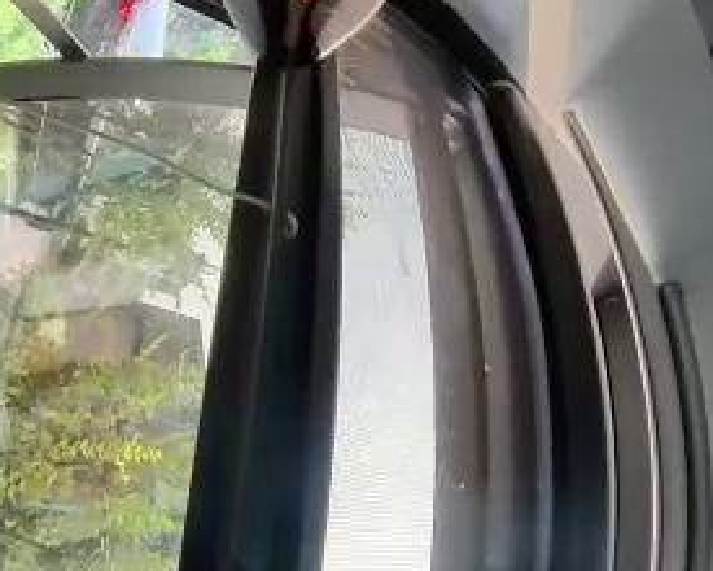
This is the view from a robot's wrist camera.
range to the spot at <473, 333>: 36.8 cm
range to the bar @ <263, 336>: 12.4 cm
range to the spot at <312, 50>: 19.6 cm
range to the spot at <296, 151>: 16.4 cm
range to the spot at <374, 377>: 35.3 cm
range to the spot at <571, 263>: 36.4 cm
